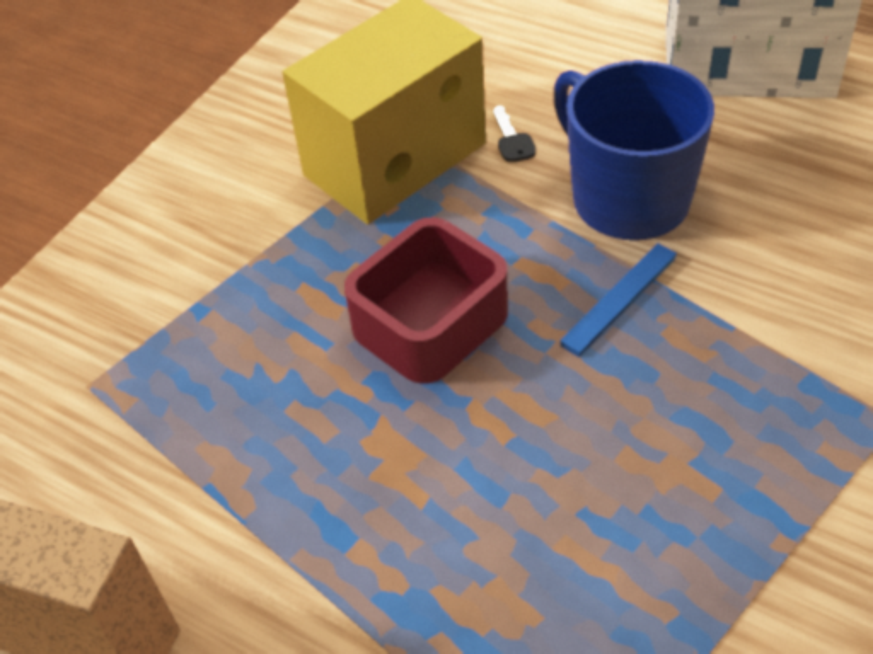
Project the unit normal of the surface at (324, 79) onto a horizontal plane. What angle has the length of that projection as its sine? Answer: 0 deg.
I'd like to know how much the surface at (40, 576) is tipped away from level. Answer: 0 deg.
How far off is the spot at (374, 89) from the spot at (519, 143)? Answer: 5 inches.
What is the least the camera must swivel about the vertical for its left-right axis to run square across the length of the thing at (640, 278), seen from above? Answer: 46 deg.
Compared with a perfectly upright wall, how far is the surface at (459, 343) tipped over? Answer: 0 deg.
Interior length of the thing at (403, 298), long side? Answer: 3 inches.
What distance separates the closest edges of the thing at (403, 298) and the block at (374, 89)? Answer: 2 inches.
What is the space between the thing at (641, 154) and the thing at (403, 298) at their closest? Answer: 3 inches.
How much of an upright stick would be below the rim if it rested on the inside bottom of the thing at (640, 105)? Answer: 3 inches.
